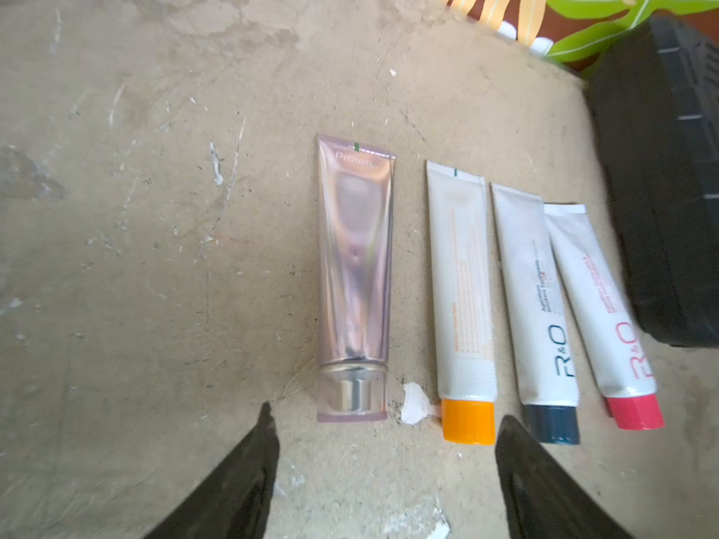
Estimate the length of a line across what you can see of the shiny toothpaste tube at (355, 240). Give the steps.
Physical size ≈ 15.9 cm
Edge pixels: (355, 143), (355, 421)
Size in pixels = 421 - 143 = 278 px
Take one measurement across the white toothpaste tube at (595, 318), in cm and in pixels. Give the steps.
Physical size ≈ 3.6 cm
Edge pixels: (578, 325), (625, 307)
Size in pixels = √((625 - 578)² + (325 - 307)²) = 50 px
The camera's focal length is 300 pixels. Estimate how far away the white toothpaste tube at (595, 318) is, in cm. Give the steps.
Distance = focal length × physical size / size in pixels = 300 × 3.6 / 50 = 21.6 cm
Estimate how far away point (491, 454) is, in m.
0.182
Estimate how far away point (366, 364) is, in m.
0.138
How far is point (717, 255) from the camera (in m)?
0.204
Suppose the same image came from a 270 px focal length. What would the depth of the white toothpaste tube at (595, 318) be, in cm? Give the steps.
Distance = focal length × physical size / size in pixels = 270 × 3.6 / 50 = 19.4 cm
